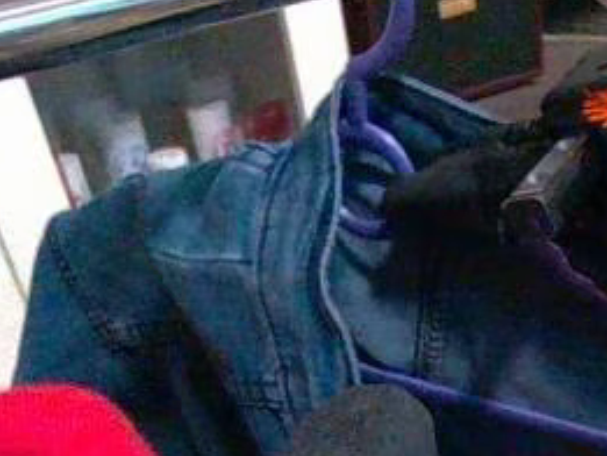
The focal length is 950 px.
In this picture, how far from the camera is the surface at (36, 447)? About 8.0 inches.
In this picture, how far from the camera is the surface at (224, 82)? About 38.9 inches.
In this picture, how far from the camera is the surface at (103, 115)? About 37.9 inches.
In this picture, how far from the camera is the surface at (38, 347)? About 13.7 inches.
In this picture, how far from the camera is the surface at (110, 419)? About 8.4 inches.
In this picture, how far from the camera is the surface at (387, 201)? About 11.8 inches.
Looking at this photo, what's the depth of the surface at (582, 164)? About 9.3 inches.
Using depth, how far is the surface at (103, 115) from the surface at (110, 419)? About 30.6 inches.
